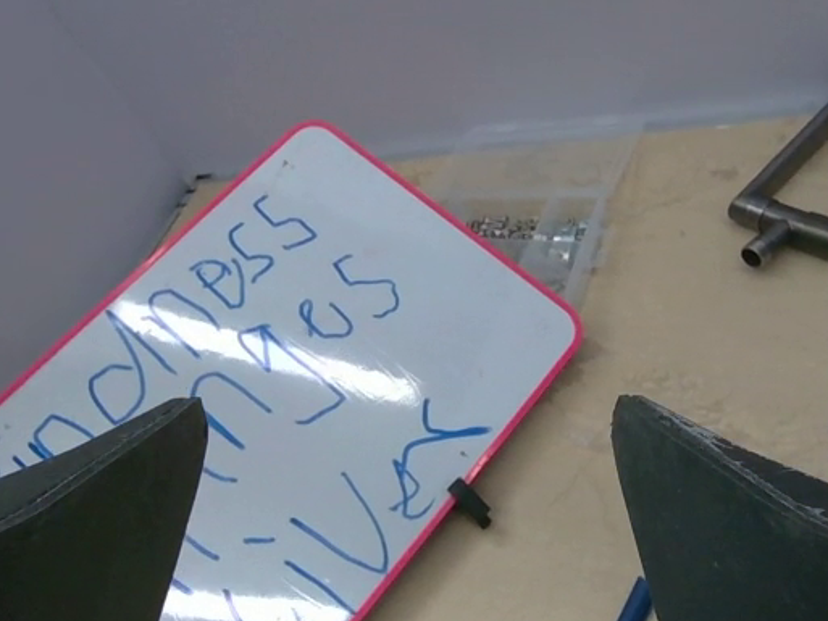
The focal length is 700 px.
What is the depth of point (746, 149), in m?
0.637
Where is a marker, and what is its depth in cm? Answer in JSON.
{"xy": [635, 613], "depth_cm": 42.1}
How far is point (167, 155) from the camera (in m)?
1.035
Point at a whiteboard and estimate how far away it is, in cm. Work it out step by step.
Pixel: (363, 344)
Edges: (108, 298), (420, 544)
Span in pixels = sqrt((420 - 108)^2 + (544 - 298)^2) = 397 px
Real span: about 29.6 cm
Distance = focal length * real span / span in pixels = 700 * 29.6 / 397 = 52.2 cm
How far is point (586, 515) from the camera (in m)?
0.478
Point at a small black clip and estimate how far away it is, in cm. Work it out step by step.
Pixel: (473, 505)
Edges: (451, 484), (490, 523)
Span in pixels = sqrt((490 - 451)^2 + (523 - 484)^2) = 55 px
Real span: about 3.8 cm
Distance = focal length * real span / span in pixels = 700 * 3.8 / 55 = 48.4 cm
